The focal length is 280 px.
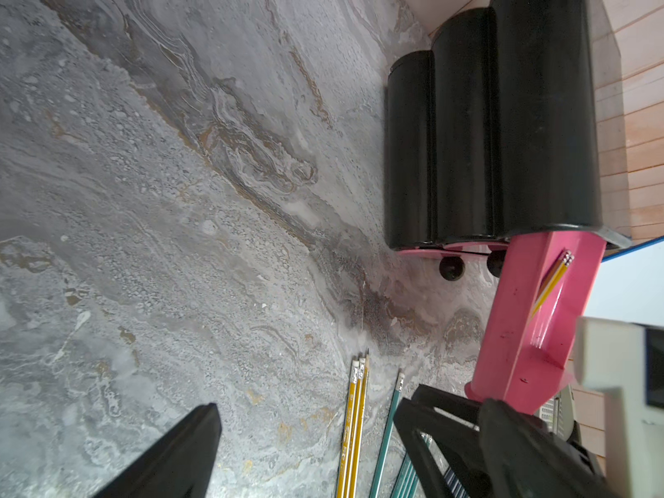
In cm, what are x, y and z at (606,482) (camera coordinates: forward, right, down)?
(10.1, 10.9, 8.7)

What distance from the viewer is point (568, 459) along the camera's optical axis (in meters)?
0.06

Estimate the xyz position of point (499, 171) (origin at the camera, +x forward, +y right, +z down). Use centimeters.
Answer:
(21.0, 13.1, -5.6)

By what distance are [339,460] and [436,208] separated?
241mm

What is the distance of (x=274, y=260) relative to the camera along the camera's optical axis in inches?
9.38

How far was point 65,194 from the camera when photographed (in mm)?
170

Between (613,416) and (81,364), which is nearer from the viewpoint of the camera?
(613,416)

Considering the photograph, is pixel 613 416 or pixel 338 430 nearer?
pixel 613 416

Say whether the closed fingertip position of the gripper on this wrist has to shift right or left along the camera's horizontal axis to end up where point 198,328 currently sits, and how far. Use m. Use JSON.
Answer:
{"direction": "left", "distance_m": 0.100}

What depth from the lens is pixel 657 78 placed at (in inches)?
14.70

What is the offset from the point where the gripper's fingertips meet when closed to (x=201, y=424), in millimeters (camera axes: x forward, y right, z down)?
(-12, -44, -5)

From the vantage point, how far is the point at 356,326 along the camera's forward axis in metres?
0.28

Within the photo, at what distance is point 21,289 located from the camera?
157 mm

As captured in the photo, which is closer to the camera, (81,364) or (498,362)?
(81,364)

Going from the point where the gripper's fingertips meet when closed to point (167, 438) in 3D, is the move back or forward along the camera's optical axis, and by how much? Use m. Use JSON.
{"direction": "back", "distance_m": 0.019}

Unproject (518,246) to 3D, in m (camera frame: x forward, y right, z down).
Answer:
(0.200, 0.140, -0.002)

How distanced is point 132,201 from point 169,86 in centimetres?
8.1

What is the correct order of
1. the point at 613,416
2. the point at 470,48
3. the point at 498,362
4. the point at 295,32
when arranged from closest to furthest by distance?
1. the point at 613,416
2. the point at 498,362
3. the point at 470,48
4. the point at 295,32

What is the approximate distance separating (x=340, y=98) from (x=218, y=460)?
1.032ft

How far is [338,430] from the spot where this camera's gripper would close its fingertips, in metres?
0.20

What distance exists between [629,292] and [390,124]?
46.5 cm

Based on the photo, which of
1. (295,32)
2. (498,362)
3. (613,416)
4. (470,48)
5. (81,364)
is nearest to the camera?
(613,416)

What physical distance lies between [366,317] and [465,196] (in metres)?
0.15

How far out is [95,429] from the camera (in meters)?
0.17

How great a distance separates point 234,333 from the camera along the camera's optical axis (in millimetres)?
216

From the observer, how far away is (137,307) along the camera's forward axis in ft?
0.60

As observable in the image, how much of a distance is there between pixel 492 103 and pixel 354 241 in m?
0.17
